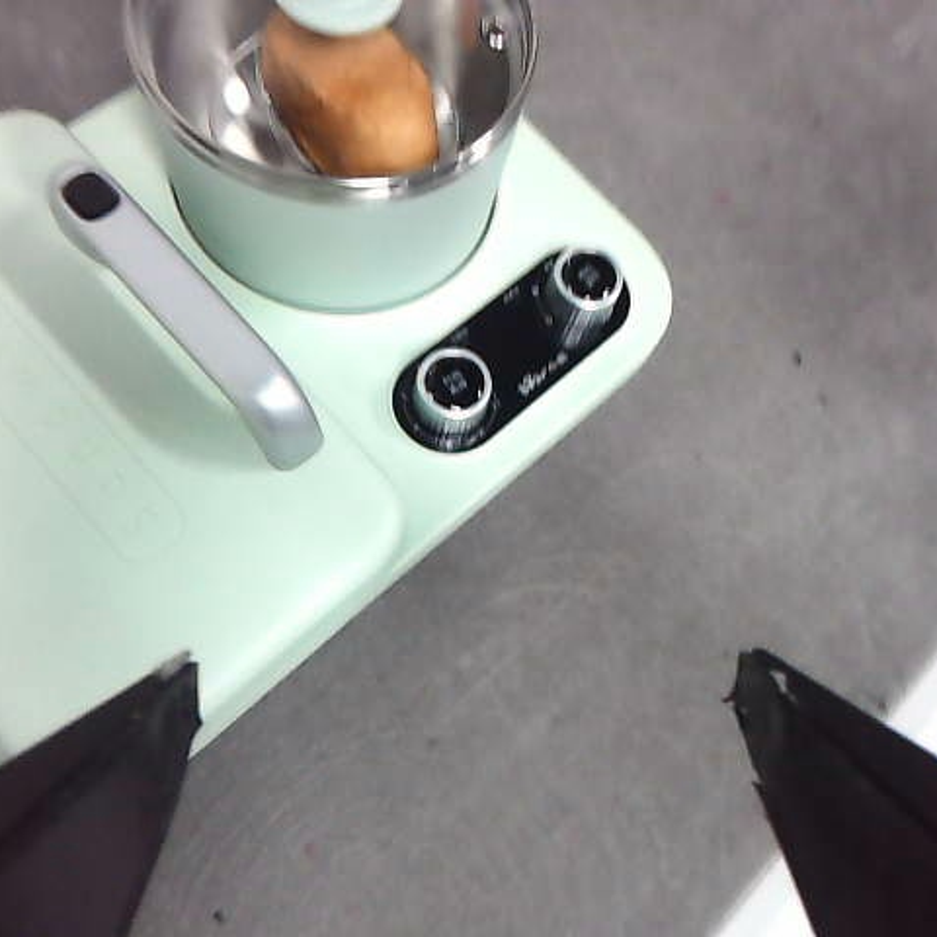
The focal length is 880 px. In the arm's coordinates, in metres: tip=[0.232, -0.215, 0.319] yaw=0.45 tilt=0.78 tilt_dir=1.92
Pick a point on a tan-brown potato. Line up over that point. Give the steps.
Tan-brown potato: at (352, 104)
Spot straight below the gripper: (410, 808)
Offset right in the picture: about -0.033 m
Offset up in the picture: about 0.242 m
Picture right, in the arm's axes = (cos(yaw), sin(yaw)) = (cos(0.45), sin(0.45)) = (0.900, 0.435)
Picture up, in the arm's axes = (-sin(yaw), cos(yaw)) = (-0.435, 0.900)
Move = offset right * picture right + offset up * picture up = -0.033 * (0.900, 0.435) + 0.242 * (-0.435, 0.900) = (-0.135, 0.203) m
Goal = tip + move = (0.232, -0.215) + (-0.135, 0.203) = (0.097, -0.012) m
Length of the move = sqrt((-0.135)^2 + 0.203^2) = 0.244 m
Lined up before the move (within 0.02 m)? 0.244 >= 0.02, so no
